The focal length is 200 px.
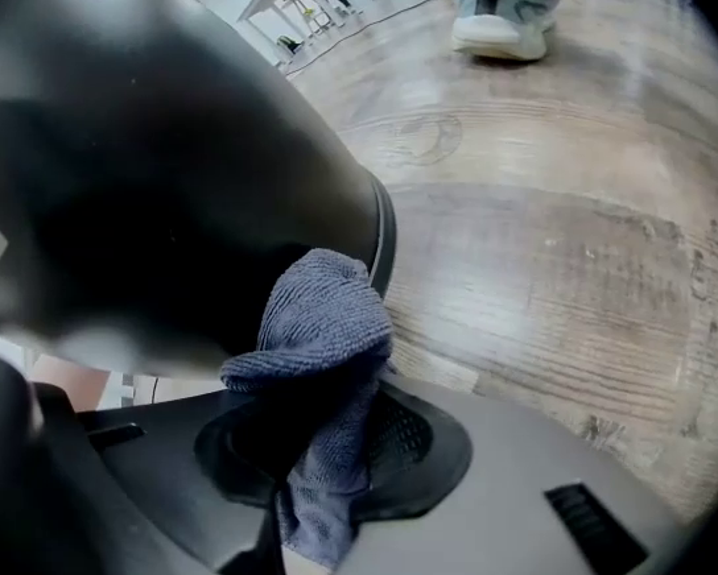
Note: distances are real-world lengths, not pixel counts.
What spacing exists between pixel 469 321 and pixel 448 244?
0.145ft

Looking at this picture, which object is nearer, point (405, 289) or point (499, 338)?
point (499, 338)

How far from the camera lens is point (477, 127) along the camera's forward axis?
0.115 m

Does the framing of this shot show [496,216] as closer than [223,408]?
No

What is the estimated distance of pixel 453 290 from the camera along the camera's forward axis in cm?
10.4

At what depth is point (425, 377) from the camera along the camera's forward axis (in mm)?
99

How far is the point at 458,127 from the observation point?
0.406ft

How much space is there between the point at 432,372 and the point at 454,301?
0.126 ft

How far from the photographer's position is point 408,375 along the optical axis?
104 millimetres

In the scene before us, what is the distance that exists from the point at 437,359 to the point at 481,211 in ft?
0.283

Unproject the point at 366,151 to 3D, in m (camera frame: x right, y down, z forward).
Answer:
(0.010, -0.132, 0.170)

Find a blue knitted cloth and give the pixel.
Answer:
(325, 323)

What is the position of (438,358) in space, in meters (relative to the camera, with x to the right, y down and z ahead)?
(0.041, 0.036, 0.099)

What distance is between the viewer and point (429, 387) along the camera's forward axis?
0.257 ft

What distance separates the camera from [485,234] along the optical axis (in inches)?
3.98

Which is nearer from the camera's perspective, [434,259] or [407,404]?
[407,404]

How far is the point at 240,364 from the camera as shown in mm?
67
